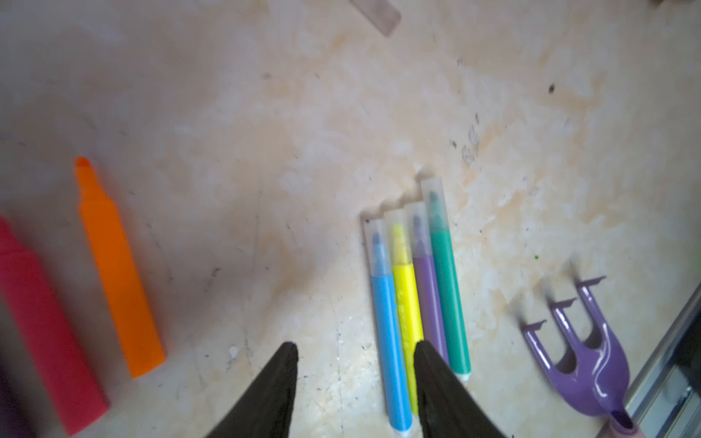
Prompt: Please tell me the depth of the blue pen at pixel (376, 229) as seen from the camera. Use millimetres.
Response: 165

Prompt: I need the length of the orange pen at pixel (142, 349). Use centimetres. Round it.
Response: 12

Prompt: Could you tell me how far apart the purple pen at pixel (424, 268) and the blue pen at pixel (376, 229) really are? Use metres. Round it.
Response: 0.04

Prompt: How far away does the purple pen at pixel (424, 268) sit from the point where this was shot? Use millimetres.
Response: 166

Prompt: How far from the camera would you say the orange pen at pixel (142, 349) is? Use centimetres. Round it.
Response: 14

